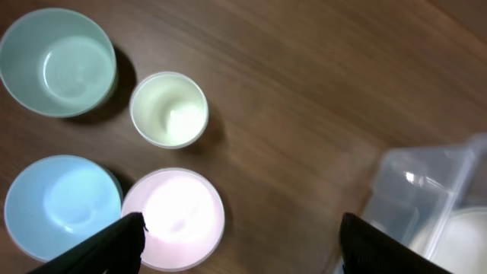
The pink bowl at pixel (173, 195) sits 330 millimeters from the camera.
In the photo, the pink bowl is found to the left of the gripper.
For alignment with the small cup at pixel (168, 100), the direction of travel is left.
The approach depth from the fingertips to the small cup at pixel (168, 100) is about 232 millimeters.
